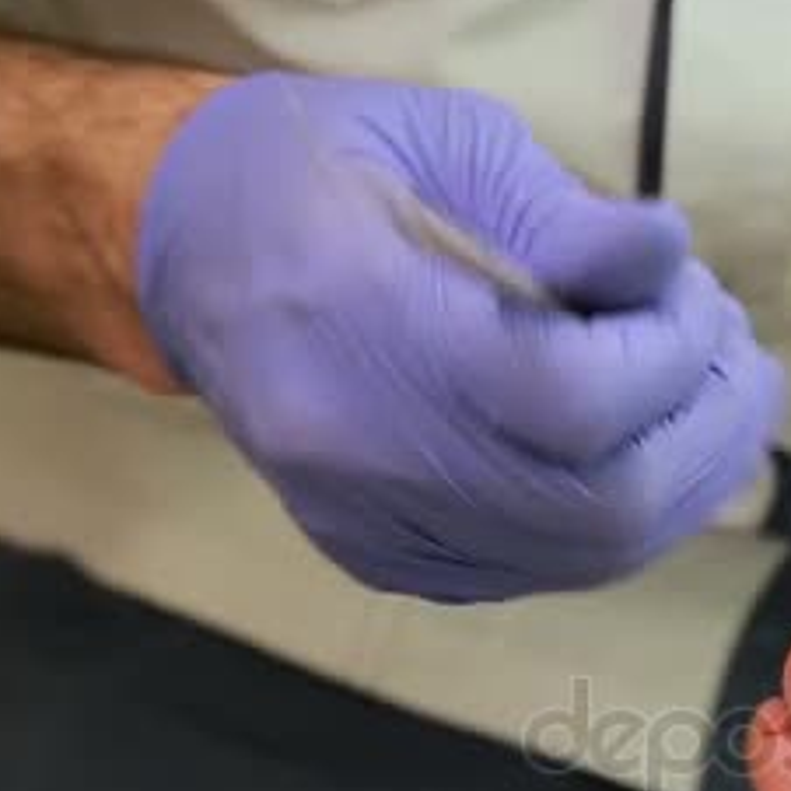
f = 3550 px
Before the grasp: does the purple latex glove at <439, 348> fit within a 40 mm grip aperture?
No.
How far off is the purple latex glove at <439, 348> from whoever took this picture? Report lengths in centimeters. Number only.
72.5
